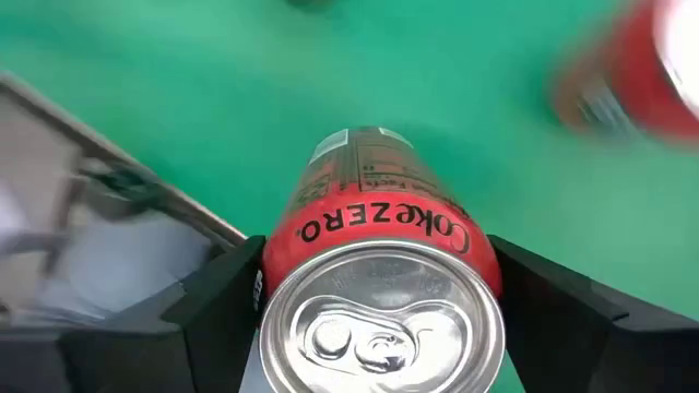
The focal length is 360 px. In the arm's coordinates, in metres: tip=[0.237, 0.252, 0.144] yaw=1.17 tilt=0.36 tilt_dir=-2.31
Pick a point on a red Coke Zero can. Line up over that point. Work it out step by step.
Red Coke Zero can: at (376, 246)
Where the gripper would land: (380, 253)
Error right in the picture ≈ 0.007 m
Error up in the picture ≈ 0.016 m
Picture right, in the arm's axes = (cos(yaw), sin(yaw)) = (cos(1.17), sin(1.17)) = (0.390, 0.921)
Picture up, in the arm's axes = (-sin(yaw), cos(yaw)) = (-0.921, 0.390)
Move = error right × picture right + error up × picture up = 0.007 × (0.390, 0.921) + 0.016 × (-0.921, 0.390) = (-0.012, 0.013) m
Target = tip + move = (0.237, 0.252) + (-0.012, 0.013) = (0.225, 0.265) m
Distance to move = √((-0.012)² + 0.013²) = 0.018 m
Lined up to begin with (within 0.02 m)? 0.018 < 0.02, so yes
